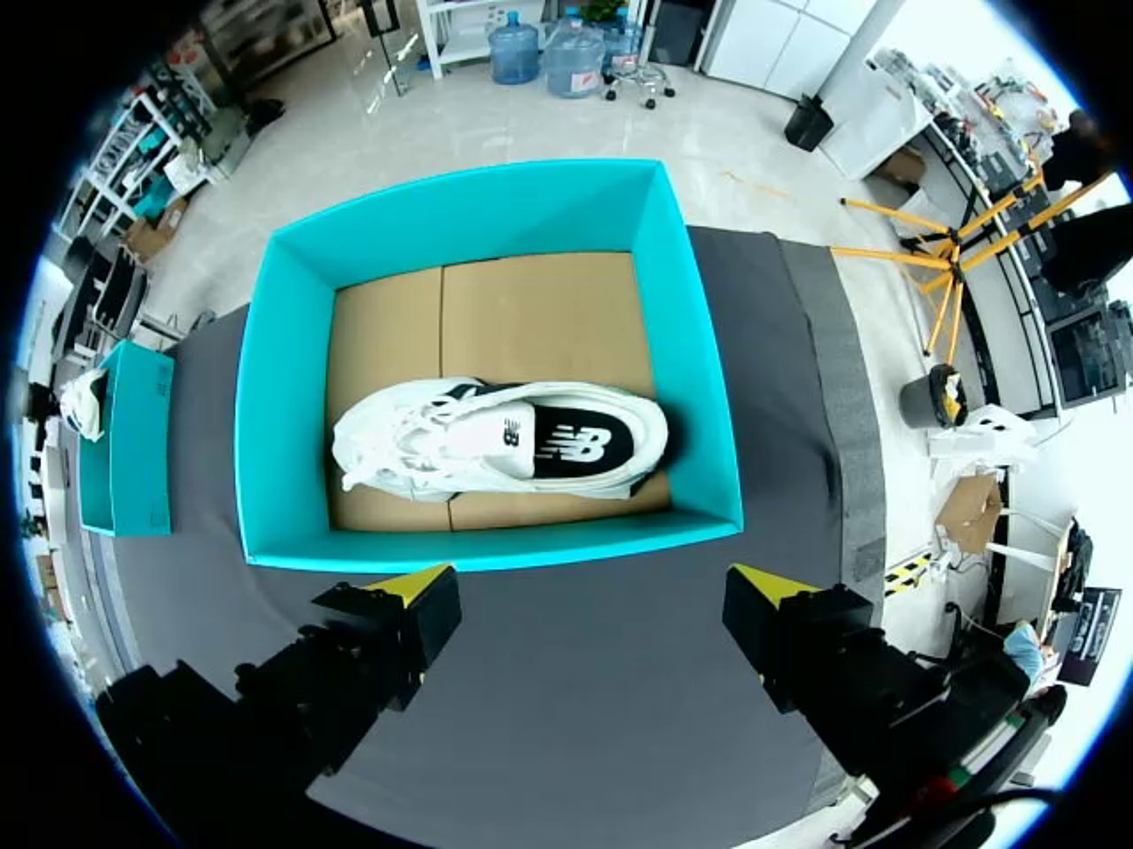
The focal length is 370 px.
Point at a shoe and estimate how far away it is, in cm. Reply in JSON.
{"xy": [422, 441], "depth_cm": 25.5}
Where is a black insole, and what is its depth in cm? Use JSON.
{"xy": [579, 443], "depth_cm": 30.2}
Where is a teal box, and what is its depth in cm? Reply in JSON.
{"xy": [588, 204], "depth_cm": 29.4}
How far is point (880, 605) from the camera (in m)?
0.366
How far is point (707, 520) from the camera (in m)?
0.242
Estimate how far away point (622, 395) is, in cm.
25.8
